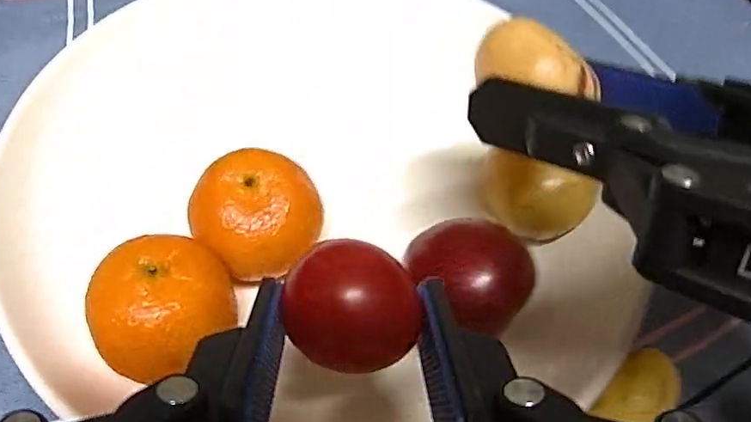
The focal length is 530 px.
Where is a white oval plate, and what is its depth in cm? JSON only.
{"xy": [336, 67], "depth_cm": 25.4}
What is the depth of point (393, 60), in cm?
25.7
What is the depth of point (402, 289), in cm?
10.5
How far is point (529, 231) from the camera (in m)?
0.186
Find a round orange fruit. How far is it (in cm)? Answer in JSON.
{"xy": [159, 296], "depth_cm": 13.1}
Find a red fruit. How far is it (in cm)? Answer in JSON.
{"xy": [350, 303], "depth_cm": 10.0}
